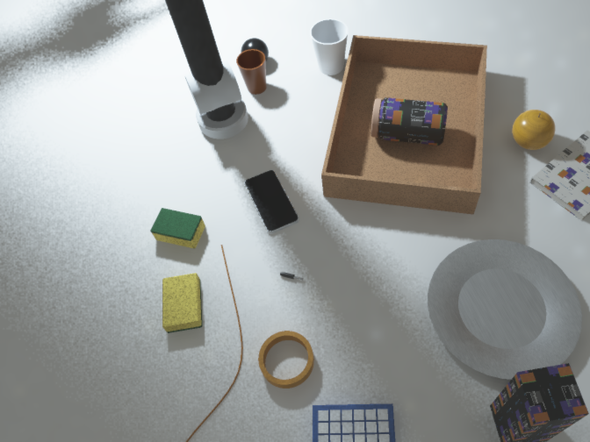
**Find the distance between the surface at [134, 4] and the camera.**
roughly 151.4 centimeters

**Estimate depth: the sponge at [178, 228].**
roughly 107.7 centimeters

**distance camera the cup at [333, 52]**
roughly 123.3 centimeters

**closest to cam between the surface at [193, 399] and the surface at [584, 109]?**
the surface at [193, 399]

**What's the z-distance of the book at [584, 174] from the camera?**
roughly 106.7 centimeters

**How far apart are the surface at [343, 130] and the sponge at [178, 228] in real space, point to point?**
roughly 41.4 centimeters

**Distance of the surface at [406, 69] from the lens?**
roughly 128.5 centimeters

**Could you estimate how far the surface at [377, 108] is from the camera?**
roughly 112.1 centimeters

